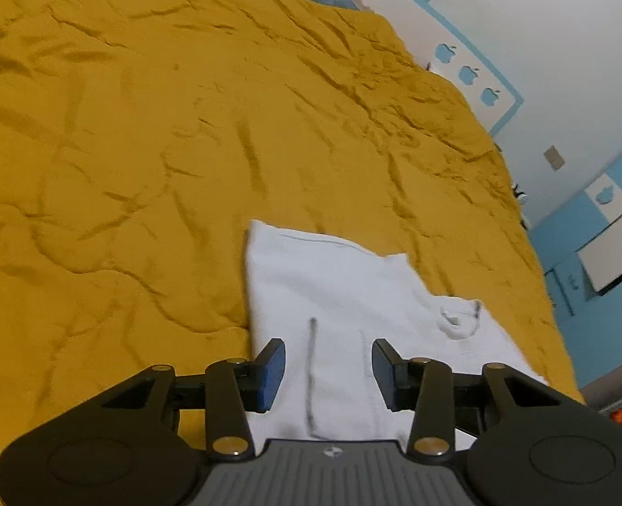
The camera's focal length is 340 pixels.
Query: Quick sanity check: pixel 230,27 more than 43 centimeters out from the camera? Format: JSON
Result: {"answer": true}
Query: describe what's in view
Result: A black two-fingered gripper is over a folded white garment on a mustard-yellow quilted bedspread, with white and light blue furniture decorated with blue apple shapes in the background.
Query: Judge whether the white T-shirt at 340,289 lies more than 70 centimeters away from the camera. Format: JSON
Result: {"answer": false}
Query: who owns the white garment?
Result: Can't tell from the photo who the white garment belongs to.
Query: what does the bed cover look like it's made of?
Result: quilted fabric
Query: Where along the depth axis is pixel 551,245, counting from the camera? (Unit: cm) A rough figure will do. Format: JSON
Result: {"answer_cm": 183}
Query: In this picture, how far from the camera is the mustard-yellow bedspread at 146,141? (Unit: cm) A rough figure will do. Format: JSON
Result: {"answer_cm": 30}
